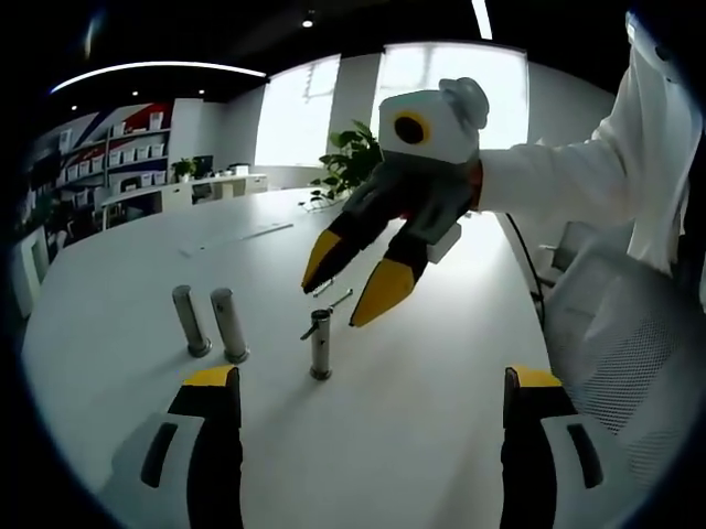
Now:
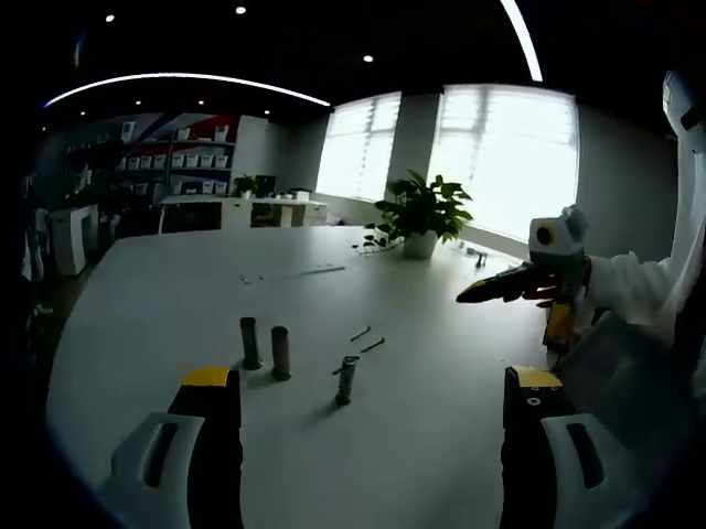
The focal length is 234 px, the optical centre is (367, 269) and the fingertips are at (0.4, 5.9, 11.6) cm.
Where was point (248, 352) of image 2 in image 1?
[190, 335]
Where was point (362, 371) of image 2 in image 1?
[336, 331]
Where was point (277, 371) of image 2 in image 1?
[230, 354]
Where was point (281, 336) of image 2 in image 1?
[225, 303]
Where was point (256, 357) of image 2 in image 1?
[201, 340]
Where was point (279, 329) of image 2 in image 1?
[220, 292]
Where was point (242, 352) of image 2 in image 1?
[184, 336]
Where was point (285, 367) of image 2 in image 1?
[238, 345]
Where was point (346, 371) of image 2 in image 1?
[319, 332]
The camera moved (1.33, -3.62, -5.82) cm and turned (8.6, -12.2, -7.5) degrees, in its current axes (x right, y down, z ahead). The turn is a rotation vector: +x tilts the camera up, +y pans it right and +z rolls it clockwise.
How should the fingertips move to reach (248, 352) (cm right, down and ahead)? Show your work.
Same point in image 1: (190, 335)
Lens distortion: too large to triangulate
Estimated depth ≈ 23.9 cm
Right of the camera ≈ -14.1 cm
Down from the camera ≈ 9.8 cm
From the fingertips = (right, down, depth) − fingertips = (-14.1, 9.8, 23.9) − (0.4, 5.9, 11.6) = (-14.5, 3.9, 12.3) cm
Between the fingers? no
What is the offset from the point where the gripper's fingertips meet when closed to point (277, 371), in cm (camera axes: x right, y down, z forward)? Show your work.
Same point in image 1: (230, 354)
Lens distortion: too large to triangulate
Estimated depth ≈ 24.2 cm
Right of the camera ≈ -10.6 cm
Down from the camera ≈ 12.1 cm
From the fingertips = (right, down, depth) − fingertips = (-10.6, 12.1, 24.2) − (0.4, 5.9, 11.6) = (-11.0, 6.2, 12.6) cm
Between the fingers? no
